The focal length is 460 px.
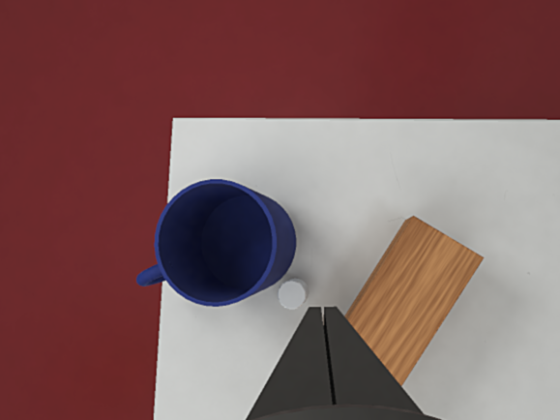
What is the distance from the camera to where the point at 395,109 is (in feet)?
4.133

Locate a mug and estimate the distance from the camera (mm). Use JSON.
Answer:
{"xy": [221, 243], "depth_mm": 420}

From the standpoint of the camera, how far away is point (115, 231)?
1385 mm

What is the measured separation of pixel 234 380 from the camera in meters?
0.413

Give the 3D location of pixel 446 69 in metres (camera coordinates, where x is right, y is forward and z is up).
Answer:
(0.448, 1.242, 0.379)

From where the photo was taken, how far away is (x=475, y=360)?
14.88 inches

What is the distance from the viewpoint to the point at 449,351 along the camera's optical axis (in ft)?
1.254

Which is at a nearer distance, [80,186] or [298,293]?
[298,293]

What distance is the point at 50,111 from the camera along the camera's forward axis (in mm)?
1452

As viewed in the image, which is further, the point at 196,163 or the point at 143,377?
the point at 143,377

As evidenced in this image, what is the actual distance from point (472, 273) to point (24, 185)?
1.472m

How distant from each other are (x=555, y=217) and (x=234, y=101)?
1.083 m

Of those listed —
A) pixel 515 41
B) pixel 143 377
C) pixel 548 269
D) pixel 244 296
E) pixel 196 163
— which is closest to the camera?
pixel 244 296

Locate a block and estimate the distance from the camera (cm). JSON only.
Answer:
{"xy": [411, 294], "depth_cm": 32.2}

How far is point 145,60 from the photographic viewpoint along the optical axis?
1.405 m

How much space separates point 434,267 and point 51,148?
1.406 m

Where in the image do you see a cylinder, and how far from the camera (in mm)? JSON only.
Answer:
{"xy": [293, 293], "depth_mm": 387}

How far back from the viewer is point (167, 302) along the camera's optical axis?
43.0cm

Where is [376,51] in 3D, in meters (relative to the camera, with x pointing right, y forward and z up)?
(0.268, 1.280, 0.438)

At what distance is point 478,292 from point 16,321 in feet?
4.760
